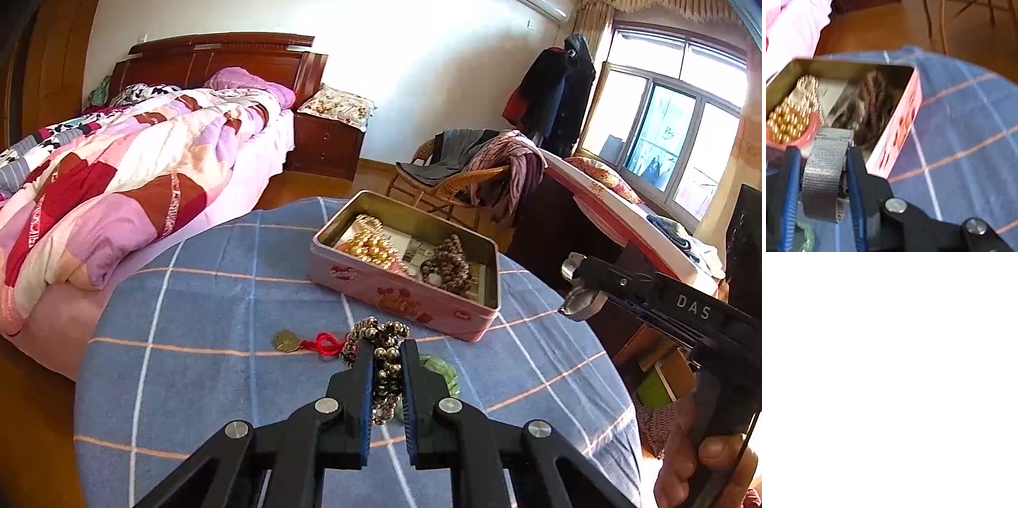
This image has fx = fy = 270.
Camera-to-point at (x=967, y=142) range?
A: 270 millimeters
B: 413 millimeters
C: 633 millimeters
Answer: A
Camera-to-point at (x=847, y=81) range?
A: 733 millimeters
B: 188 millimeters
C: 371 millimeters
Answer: C
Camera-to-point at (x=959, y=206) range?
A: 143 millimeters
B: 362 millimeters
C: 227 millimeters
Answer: C
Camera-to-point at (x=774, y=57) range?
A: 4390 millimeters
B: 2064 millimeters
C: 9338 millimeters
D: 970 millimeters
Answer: D
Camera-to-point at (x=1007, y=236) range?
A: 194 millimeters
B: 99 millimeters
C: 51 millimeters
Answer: A
